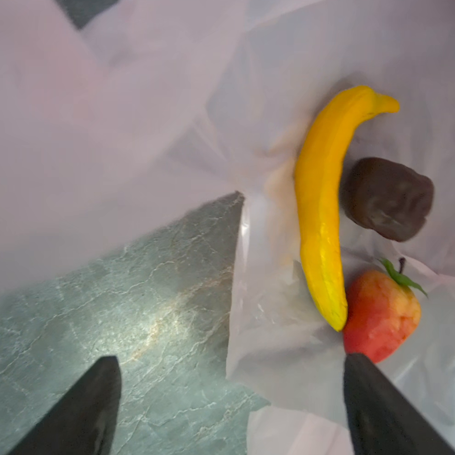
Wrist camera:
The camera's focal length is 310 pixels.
1. If this image were displayed normally, would the dark brown fruit at (387, 196) show up on the left or right half?
right
2. If the gripper pushed the dark brown fruit at (387, 196) sideways away from itself, which way would the dark brown fruit at (387, 196) slide, left or right, from the camera's view?
right
3. With pixel columns counted from the left edge, is the centre column minus the yellow banana's column positive or negative?
negative
4. To come at the yellow banana from its side facing the gripper, should you approach it from its left or right, in the camera's view?
left
